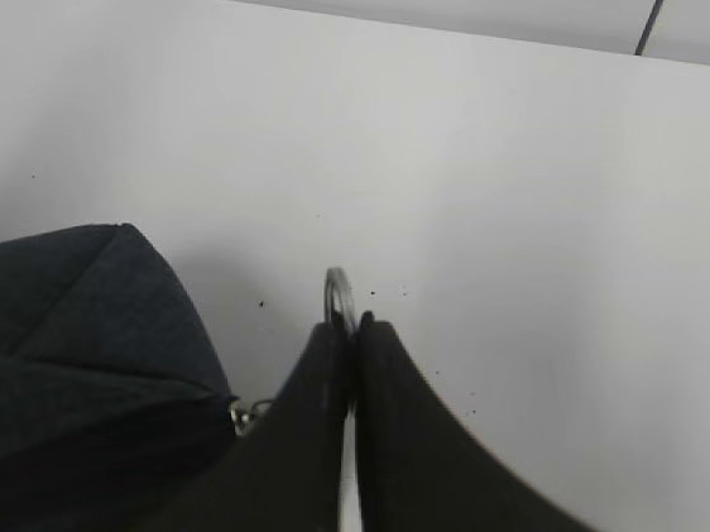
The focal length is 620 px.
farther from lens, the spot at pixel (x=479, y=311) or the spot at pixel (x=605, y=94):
the spot at pixel (x=605, y=94)
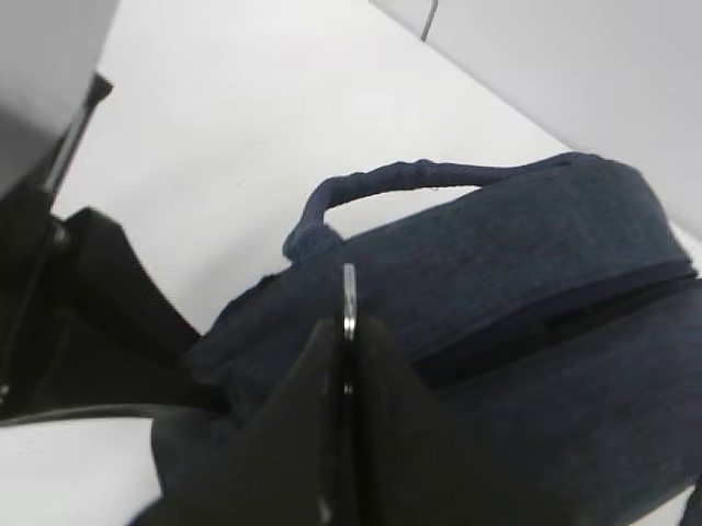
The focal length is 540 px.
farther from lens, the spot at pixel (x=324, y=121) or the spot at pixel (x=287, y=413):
the spot at pixel (x=324, y=121)
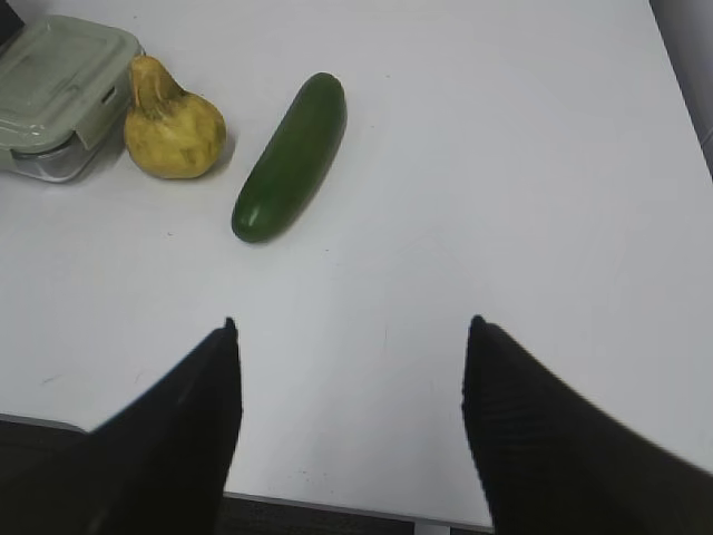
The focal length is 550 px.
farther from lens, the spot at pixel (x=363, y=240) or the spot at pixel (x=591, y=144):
the spot at pixel (x=591, y=144)
